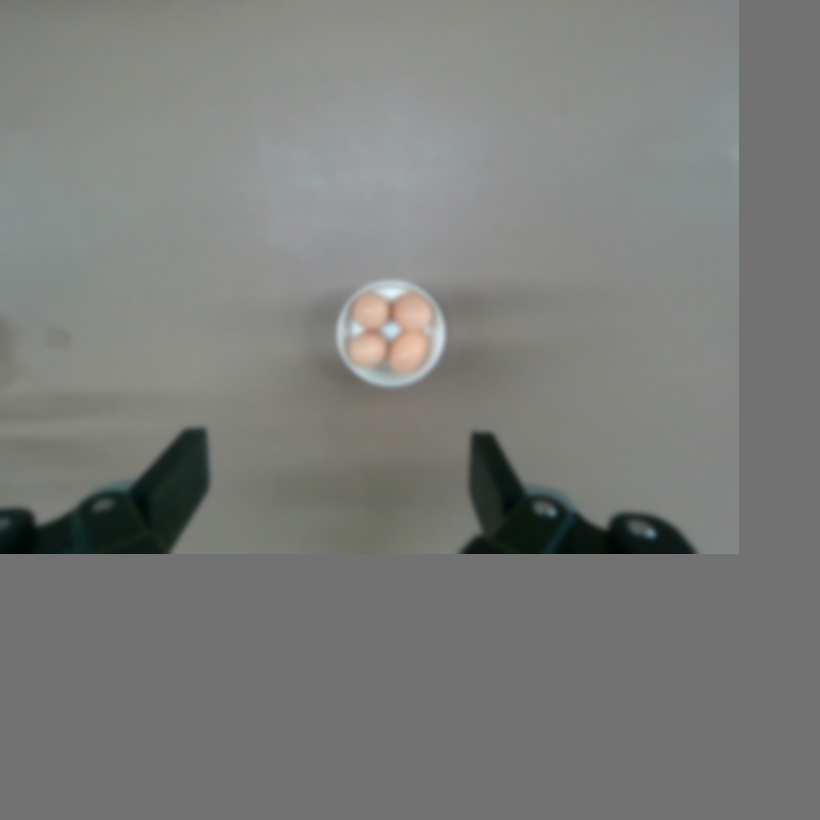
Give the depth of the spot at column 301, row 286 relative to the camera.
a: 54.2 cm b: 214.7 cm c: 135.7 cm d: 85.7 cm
a
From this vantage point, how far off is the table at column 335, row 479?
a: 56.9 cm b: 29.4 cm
a
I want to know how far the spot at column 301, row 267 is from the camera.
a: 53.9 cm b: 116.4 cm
a
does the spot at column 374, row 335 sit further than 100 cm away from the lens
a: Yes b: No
b
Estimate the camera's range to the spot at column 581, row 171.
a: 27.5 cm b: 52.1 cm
b
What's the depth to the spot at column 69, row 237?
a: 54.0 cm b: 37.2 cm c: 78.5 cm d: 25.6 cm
a
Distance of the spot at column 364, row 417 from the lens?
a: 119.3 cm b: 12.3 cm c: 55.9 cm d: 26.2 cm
c
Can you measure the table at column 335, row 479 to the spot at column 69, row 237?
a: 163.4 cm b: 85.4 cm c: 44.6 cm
c
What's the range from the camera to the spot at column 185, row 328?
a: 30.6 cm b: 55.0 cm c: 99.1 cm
b
